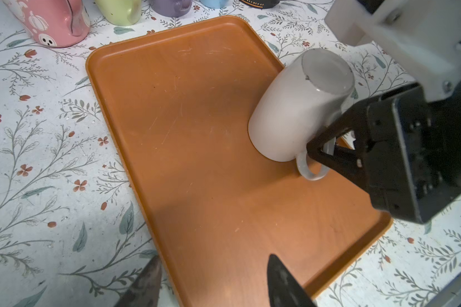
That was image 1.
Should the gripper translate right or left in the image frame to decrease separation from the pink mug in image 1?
left

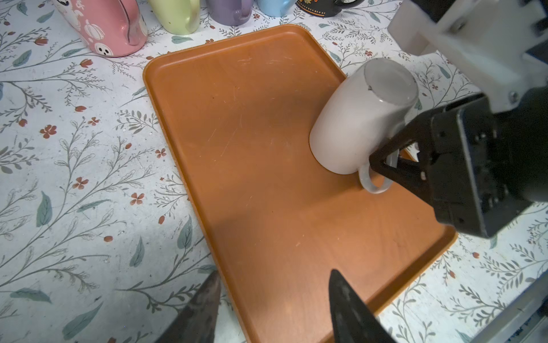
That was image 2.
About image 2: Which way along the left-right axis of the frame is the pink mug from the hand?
left

